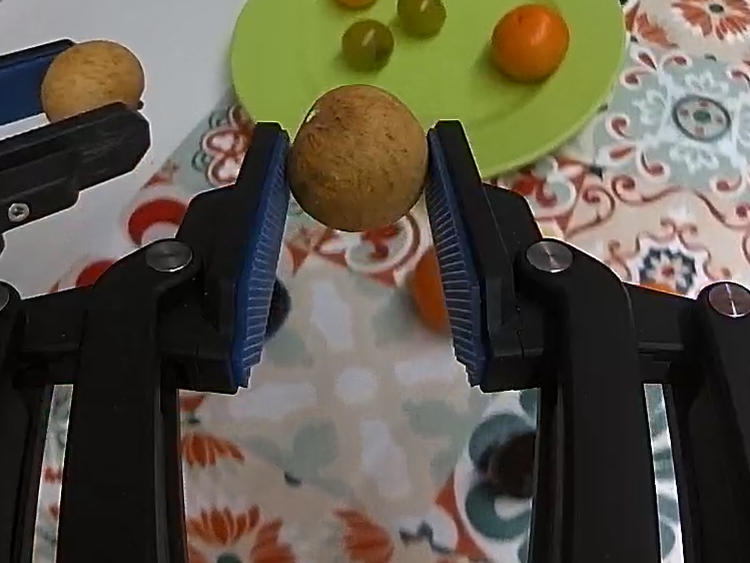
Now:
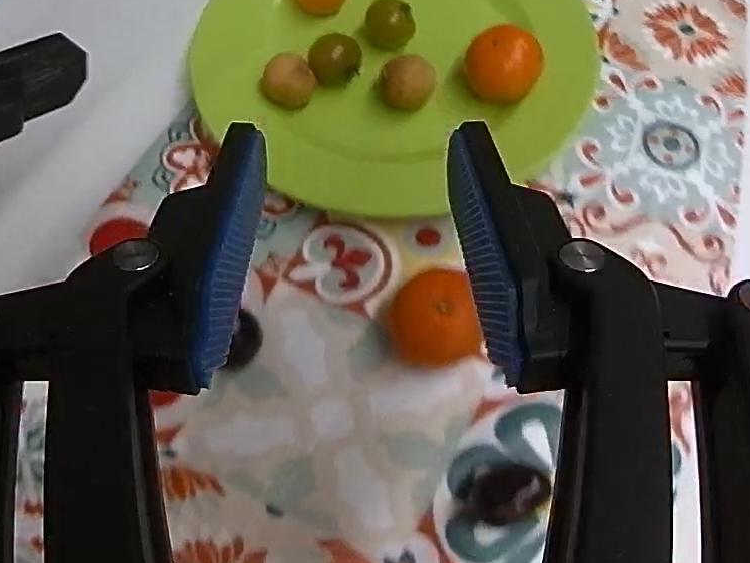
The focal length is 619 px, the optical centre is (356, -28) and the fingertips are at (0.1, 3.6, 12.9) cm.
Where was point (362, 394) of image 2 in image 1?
[388, 362]
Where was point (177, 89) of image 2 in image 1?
[218, 80]
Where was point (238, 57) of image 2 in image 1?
[275, 49]
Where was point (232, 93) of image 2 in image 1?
[269, 82]
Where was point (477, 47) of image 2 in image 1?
[503, 28]
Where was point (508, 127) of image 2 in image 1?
[532, 106]
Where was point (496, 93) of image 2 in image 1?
[523, 72]
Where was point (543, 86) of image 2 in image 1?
[568, 66]
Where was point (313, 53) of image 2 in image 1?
[346, 40]
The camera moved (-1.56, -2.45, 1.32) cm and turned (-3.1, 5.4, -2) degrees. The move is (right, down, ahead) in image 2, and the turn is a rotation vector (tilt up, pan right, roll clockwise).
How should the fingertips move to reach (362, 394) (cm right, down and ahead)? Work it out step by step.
In image 1: (388, 362)
Lens distortion: too large to triangulate
Depth ≈ 20.2 cm
Right of the camera ≈ 0.2 cm
Down from the camera ≈ 16.5 cm
Offset = (right, down, depth) − fingertips = (0.2, 16.5, 20.2) − (0.1, 3.6, 12.9) = (0.1, 12.9, 7.3) cm
If I closed now, would that point be between the fingertips? no
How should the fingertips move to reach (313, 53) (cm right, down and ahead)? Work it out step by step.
In image 1: (346, 40)
Lens distortion: small
With the camera's turn undone = (346, 40) rotated by (3.1, -5.4, 2) degrees = (286, 5)
Parallax in y = 5 − 53 = -48 px
Pixels from centre = 5 − (-28) = 33 px
Depth = (focal length × move down − pixels from centre × move ahead) / parallax = (619 × (-2.45) − 33 × 1.32) / (-48) = (-1516.55 − 43.56) / (-48) = -1560.11 / (-48) = 32.5 cm
Right of the camera = (x − centre x) × depth / focal length = (313 − 356) × 32.5 / 619 = -2.3 cm
Down from the camera = (y − centre y) × depth / focal length = (53 − (-28)) × 32.5 / 619 = 4.3 cm
Offset = (right, down, depth) − fingertips = (-2.3, 4.3, 32.5) − (0.1, 3.6, 12.9) = (-2.4, 0.7, 19.6) cm
If I closed now, would that point be between the fingertips? no
